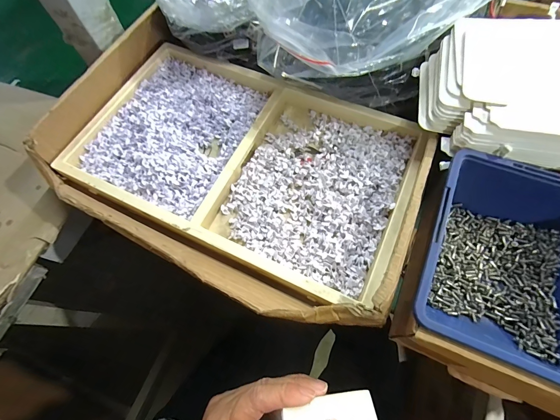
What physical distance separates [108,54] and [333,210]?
28.0 cm

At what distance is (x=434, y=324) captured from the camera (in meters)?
0.183

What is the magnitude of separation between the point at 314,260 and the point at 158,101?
9.05 inches

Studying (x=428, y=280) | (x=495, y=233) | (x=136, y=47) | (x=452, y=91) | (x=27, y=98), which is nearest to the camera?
(x=428, y=280)

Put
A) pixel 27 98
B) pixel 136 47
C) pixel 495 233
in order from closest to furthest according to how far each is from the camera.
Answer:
pixel 495 233
pixel 136 47
pixel 27 98

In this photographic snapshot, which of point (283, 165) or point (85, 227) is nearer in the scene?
point (283, 165)

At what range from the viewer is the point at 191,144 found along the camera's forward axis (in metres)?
0.295

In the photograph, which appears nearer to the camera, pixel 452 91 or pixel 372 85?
pixel 452 91

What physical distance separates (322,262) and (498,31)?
0.236 metres

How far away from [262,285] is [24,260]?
0.232 metres

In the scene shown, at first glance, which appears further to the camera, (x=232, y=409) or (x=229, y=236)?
(x=229, y=236)

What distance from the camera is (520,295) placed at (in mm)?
225

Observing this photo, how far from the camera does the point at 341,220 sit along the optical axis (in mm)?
252

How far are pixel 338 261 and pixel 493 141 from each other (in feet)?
0.485

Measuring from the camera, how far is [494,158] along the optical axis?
21.7 centimetres

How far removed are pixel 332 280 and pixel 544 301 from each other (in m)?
0.158

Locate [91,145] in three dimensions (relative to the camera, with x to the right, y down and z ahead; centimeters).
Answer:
(-19.3, -6.6, 29.2)

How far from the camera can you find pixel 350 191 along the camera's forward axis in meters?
0.270

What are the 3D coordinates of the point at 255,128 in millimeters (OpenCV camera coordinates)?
(-25, -82, 287)

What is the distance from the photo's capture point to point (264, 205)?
26.7 cm

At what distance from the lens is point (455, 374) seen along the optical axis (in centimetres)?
22.1

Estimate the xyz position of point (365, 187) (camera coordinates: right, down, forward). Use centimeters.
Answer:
(8.0, -2.1, 26.8)

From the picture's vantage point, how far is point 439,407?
658mm
